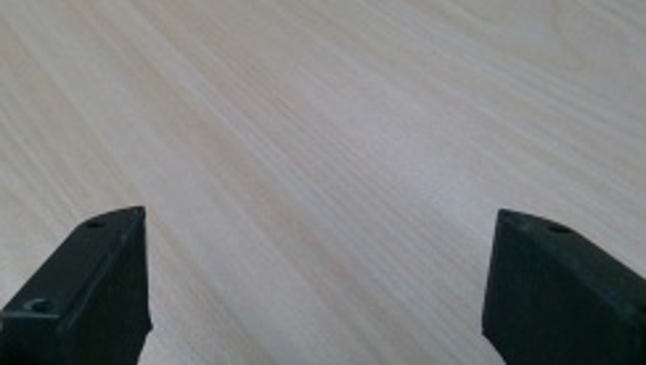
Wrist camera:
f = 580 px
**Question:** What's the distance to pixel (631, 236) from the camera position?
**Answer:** 0.146 metres

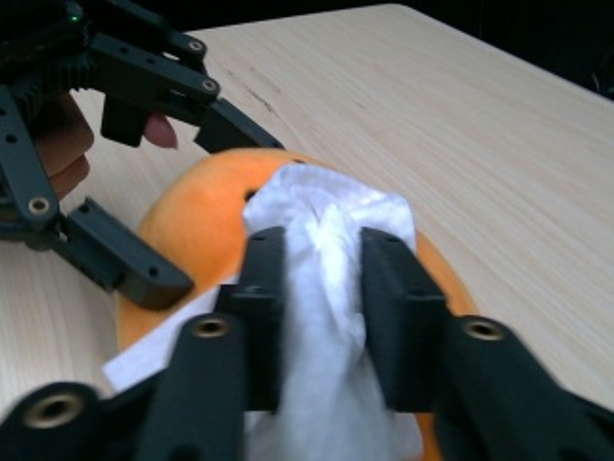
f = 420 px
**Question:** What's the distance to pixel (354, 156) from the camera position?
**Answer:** 0.334 metres

